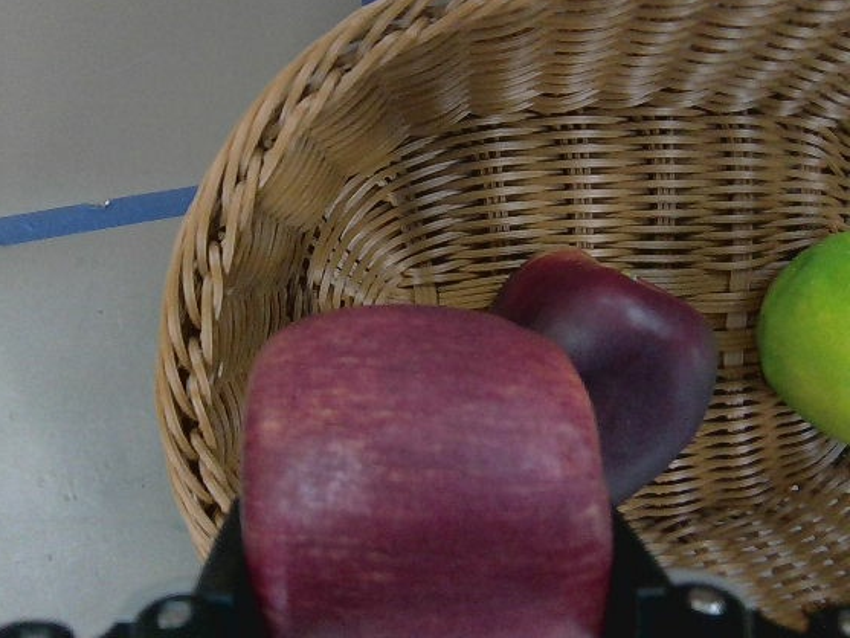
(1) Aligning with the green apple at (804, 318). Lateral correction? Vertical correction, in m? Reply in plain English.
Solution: Roughly 0.141 meters to the right and 0.032 meters up.
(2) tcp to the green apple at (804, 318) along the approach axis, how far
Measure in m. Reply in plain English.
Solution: Roughly 0.090 meters ahead of the tips.
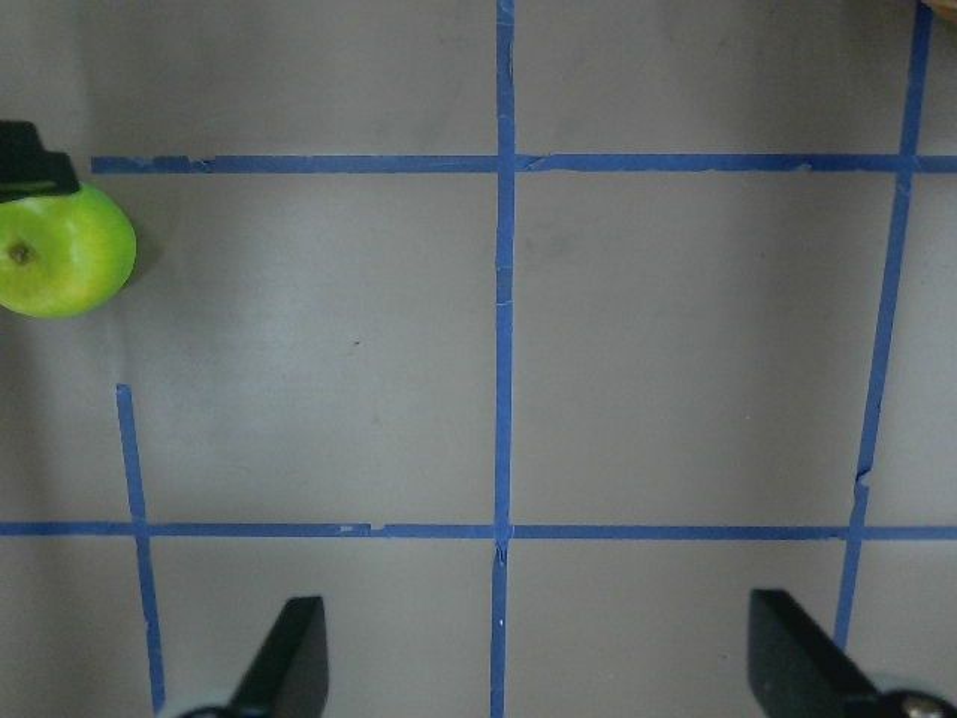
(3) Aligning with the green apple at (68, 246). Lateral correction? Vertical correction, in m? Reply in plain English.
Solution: Roughly 0.232 meters to the left and 0.094 meters up.
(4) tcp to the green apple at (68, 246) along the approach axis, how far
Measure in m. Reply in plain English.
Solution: Roughly 0.218 meters ahead of the tips.
